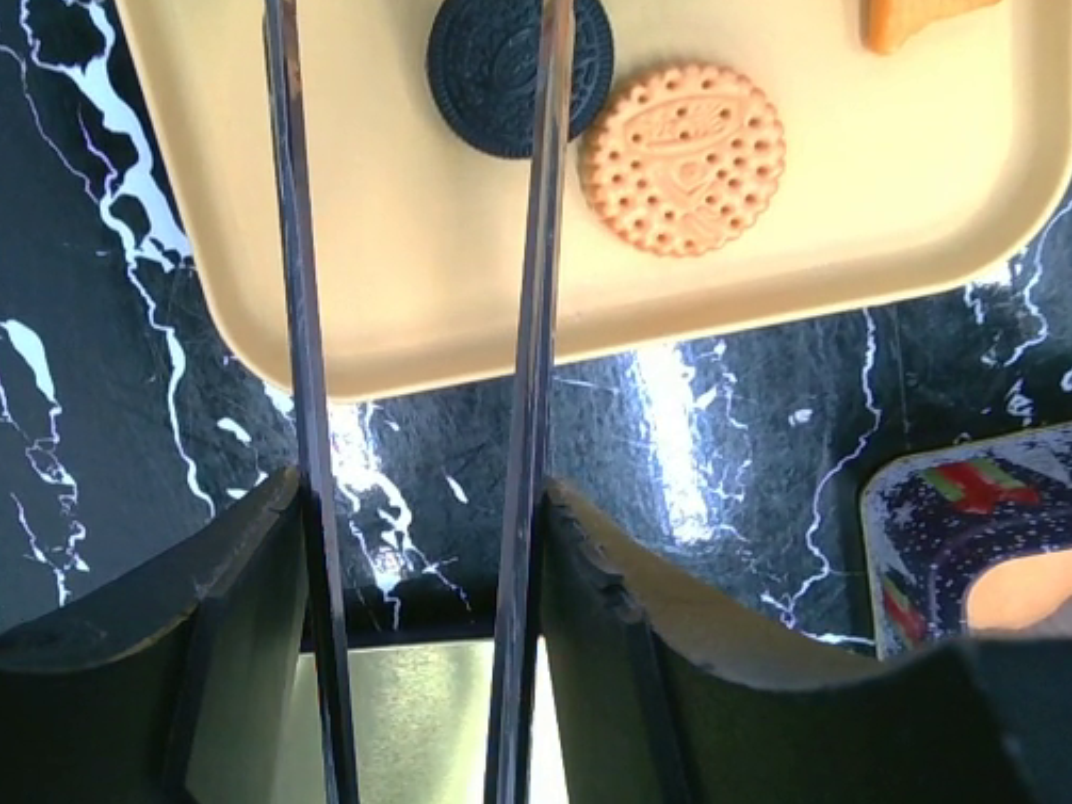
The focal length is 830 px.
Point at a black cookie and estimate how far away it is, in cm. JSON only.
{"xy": [486, 28], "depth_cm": 19.6}
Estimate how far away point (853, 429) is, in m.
0.24
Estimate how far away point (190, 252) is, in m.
0.23
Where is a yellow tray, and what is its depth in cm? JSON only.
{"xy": [932, 156], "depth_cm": 21.0}
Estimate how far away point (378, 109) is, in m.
0.21
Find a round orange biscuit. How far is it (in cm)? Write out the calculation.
Position in the image: (680, 163)
Edges: (613, 230), (755, 88)
Span in the image = sqrt((755 - 613)**2 + (230 - 88)**2) = 201 px
Real span ~ 4.7 cm
Depth = focal length * real span / span in the image = 830 * 4.7 / 201 = 19.4 cm
